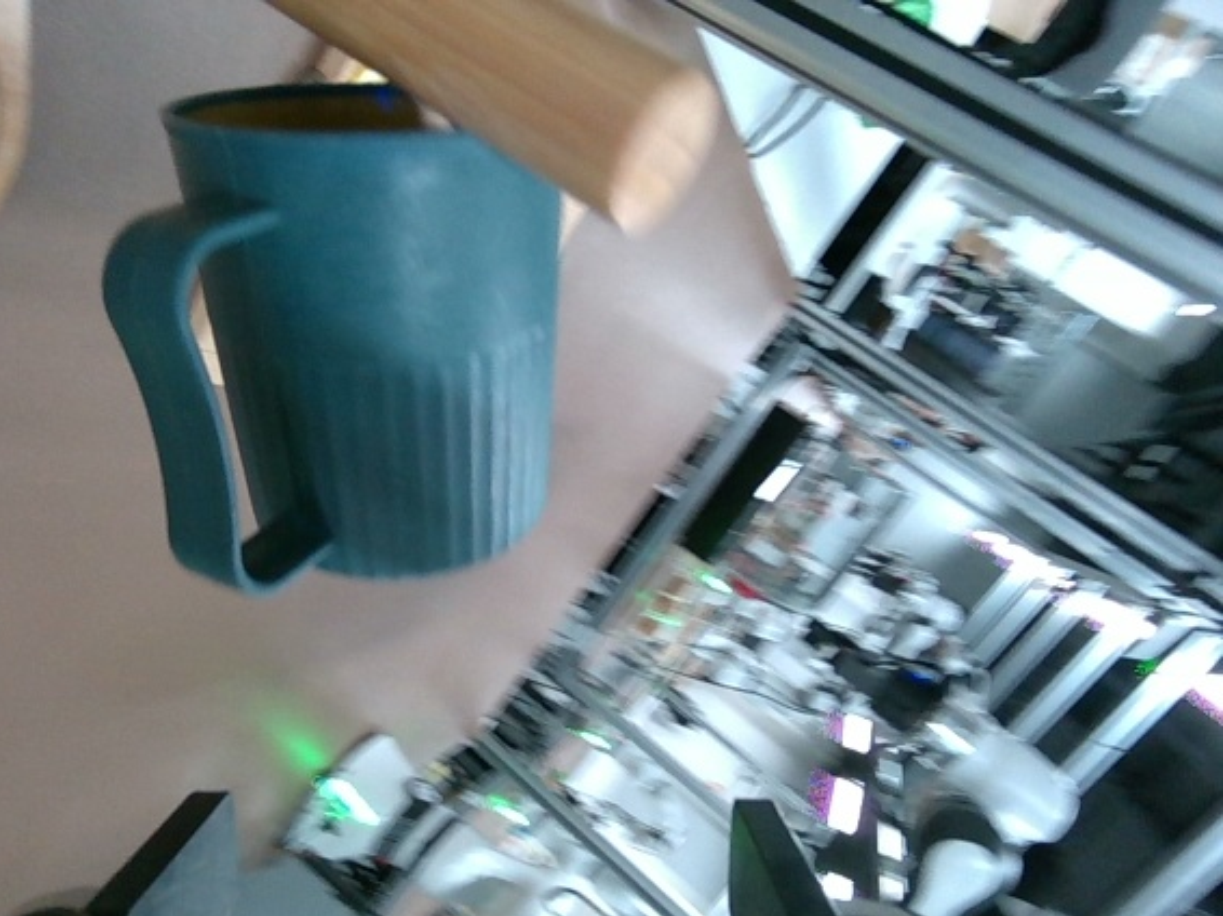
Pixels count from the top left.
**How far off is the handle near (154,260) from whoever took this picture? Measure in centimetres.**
around 14.1 centimetres

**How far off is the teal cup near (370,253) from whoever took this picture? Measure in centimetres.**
around 15.2 centimetres

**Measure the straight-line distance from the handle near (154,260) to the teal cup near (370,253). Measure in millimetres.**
around 37 millimetres

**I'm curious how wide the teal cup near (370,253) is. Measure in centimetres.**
around 8.8 centimetres

